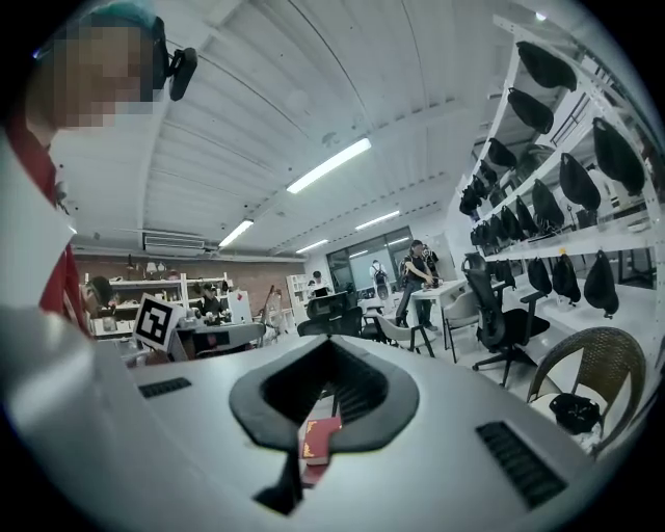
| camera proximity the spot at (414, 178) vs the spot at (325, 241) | The spot at (414, 178) |
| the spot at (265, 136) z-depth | 1.44 m |
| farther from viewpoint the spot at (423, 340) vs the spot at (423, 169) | The spot at (423, 169) |
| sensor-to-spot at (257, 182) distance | 2.13 m |
